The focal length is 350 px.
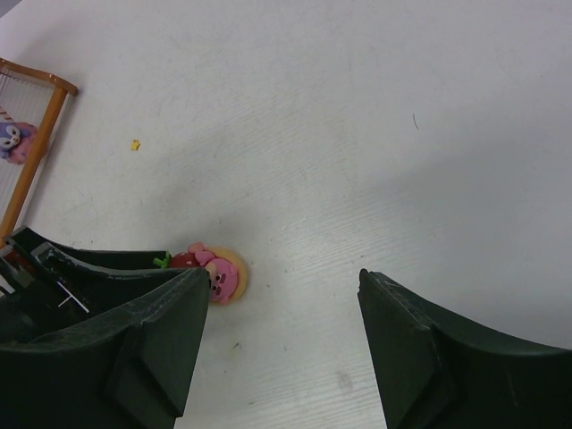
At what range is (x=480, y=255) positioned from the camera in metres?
0.255

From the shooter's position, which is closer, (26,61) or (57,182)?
(57,182)

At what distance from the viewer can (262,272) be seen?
0.319 m

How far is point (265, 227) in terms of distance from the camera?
12.80 inches

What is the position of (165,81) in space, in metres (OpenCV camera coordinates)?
(-0.136, -0.152, 0.403)

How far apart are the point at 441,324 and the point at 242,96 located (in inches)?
12.76

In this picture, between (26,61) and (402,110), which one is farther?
(26,61)

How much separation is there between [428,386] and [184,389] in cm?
7.8

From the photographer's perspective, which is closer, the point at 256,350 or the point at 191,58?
the point at 256,350

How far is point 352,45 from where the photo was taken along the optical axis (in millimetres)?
321

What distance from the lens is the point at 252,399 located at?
0.305m

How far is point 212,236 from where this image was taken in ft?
1.135

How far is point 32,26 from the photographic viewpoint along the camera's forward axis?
0.524m

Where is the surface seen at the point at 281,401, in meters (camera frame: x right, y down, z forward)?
(-0.003, 0.159, 0.295)

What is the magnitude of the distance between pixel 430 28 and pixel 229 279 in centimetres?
27.3

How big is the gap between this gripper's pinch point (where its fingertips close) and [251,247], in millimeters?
181

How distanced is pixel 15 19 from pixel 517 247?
732 millimetres

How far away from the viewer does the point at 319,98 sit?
1.066ft

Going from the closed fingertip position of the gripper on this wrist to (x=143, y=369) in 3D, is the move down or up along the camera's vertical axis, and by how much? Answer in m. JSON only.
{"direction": "down", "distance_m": 0.018}

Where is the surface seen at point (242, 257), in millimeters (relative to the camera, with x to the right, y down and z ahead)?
(-39, 41, 329)

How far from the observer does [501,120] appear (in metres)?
0.264

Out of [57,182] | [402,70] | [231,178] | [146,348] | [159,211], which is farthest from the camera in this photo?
[57,182]

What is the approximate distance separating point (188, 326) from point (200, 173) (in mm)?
264

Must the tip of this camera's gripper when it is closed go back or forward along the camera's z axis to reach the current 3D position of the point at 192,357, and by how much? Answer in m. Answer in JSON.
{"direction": "back", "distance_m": 0.028}

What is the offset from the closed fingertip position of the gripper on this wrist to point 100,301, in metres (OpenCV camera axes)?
(-0.113, 0.037, 0.070)

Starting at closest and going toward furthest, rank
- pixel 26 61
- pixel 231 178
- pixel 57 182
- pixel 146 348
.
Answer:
pixel 146 348 < pixel 231 178 < pixel 57 182 < pixel 26 61

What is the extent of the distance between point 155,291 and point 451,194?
0.236 m
